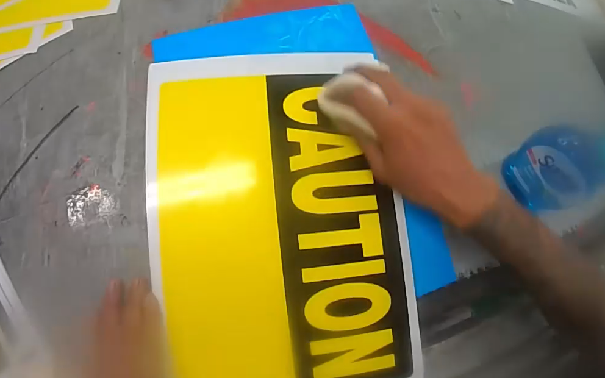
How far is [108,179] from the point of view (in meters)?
0.343

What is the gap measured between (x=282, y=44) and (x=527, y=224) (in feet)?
1.045

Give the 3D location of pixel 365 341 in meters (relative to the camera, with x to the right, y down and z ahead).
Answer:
(0.058, 0.144, 0.329)

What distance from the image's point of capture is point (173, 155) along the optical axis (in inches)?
13.71

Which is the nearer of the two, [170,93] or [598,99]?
[170,93]

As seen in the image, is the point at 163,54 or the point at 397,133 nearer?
the point at 397,133

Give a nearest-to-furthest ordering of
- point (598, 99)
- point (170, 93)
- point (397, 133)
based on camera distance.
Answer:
point (397, 133)
point (170, 93)
point (598, 99)

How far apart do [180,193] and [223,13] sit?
0.719 feet

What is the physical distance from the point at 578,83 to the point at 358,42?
386 millimetres

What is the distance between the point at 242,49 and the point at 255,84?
0.167 ft

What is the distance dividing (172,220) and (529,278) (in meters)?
0.334

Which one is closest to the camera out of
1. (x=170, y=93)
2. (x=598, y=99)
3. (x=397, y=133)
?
(x=397, y=133)

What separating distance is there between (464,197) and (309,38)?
0.247 m

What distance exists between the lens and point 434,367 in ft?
1.099

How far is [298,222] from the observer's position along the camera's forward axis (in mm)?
351

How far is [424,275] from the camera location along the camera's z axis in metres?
0.358

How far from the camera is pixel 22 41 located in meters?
0.355

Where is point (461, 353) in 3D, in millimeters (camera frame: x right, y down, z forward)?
(166, 174, 340)

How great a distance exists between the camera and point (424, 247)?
366 mm

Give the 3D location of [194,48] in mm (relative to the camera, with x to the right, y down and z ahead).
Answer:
(-119, -154, 382)

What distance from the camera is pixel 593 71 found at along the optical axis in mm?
485

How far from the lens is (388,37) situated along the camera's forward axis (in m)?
0.425
